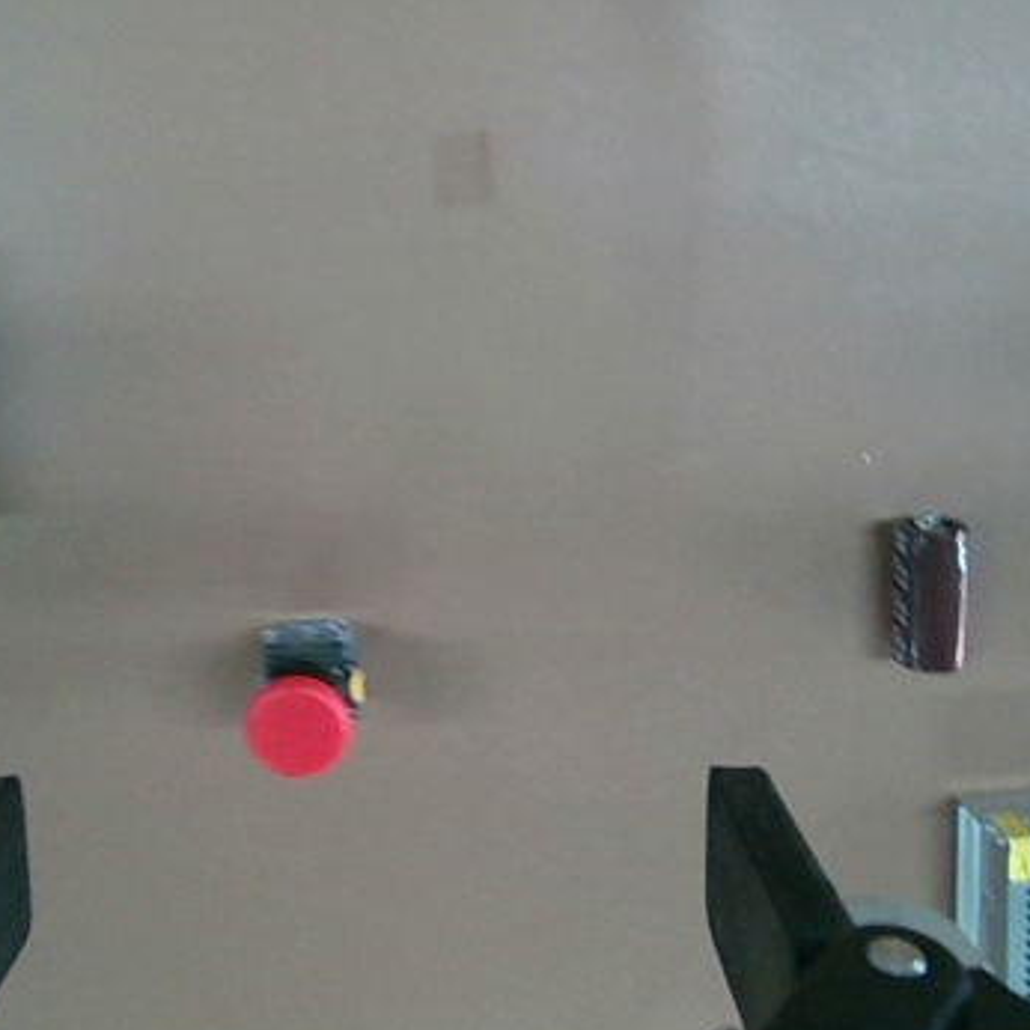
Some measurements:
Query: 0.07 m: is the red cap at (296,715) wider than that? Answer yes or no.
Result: no
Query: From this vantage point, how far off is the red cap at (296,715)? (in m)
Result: 0.421
